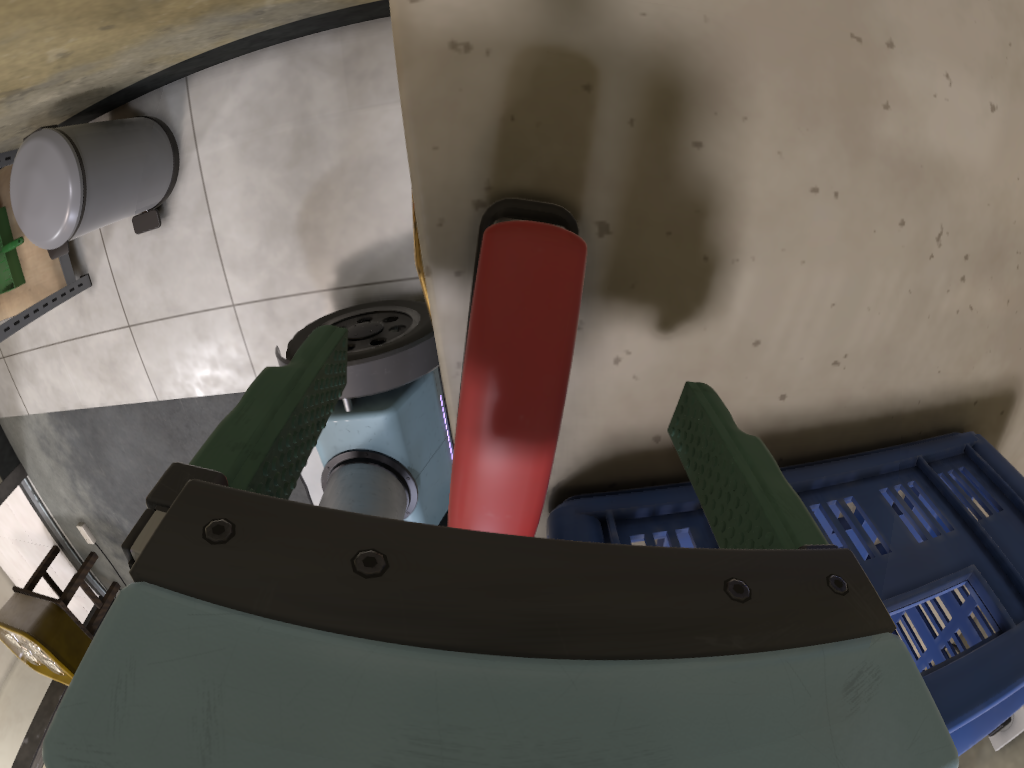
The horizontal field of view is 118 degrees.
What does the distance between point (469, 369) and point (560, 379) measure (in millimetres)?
29

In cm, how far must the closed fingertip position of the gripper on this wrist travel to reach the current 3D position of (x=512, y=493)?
4.4

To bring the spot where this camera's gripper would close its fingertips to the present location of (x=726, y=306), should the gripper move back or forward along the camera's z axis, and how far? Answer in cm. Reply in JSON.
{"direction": "forward", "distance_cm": 4.8}

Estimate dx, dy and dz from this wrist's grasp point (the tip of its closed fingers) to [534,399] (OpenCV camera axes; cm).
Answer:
(0.5, 0.6, 0.7)

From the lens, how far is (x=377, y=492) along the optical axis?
32.72 inches

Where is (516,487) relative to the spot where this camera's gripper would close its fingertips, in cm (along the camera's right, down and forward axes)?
(0.0, 3.7, 1.9)

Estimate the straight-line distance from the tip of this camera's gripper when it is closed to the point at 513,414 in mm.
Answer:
13

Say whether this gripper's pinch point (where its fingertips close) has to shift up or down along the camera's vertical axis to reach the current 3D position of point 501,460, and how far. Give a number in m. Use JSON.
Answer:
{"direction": "down", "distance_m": 0.027}

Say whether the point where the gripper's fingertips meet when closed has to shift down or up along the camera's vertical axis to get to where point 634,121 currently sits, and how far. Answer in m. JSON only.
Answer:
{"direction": "up", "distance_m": 0.097}

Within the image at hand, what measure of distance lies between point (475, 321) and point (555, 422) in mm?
43

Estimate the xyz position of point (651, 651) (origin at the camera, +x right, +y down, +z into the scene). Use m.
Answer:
(0.017, 0.032, 0.052)

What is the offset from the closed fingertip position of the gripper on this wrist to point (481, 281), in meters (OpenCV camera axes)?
(-0.011, -0.031, -0.002)

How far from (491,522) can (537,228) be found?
0.10m

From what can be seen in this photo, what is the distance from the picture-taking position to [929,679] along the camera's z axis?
0.11m

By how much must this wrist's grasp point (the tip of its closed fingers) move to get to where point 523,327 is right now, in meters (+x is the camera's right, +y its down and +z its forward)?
(0.002, -0.017, 0.000)

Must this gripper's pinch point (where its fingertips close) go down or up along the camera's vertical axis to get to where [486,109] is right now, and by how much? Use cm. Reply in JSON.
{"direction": "up", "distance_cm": 9.9}

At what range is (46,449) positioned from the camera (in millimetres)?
1362

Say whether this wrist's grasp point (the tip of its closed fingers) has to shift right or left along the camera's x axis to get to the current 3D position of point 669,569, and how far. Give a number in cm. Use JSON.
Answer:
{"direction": "right", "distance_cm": 2.0}

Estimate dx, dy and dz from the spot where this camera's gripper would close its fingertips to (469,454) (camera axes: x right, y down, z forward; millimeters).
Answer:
(-16, 25, 14)

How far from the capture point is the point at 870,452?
0.24m
